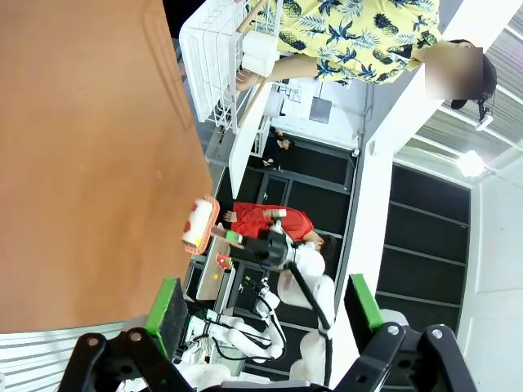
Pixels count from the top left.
Between the lint roller and the table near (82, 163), which is further from where the shot was taken?
lint roller
How far from the table is the lint roller near (198, 226)? [meters] Leave out the unit.
0.32
Actual length of the lint roller, please. [meters] Leave out the unit.
0.14
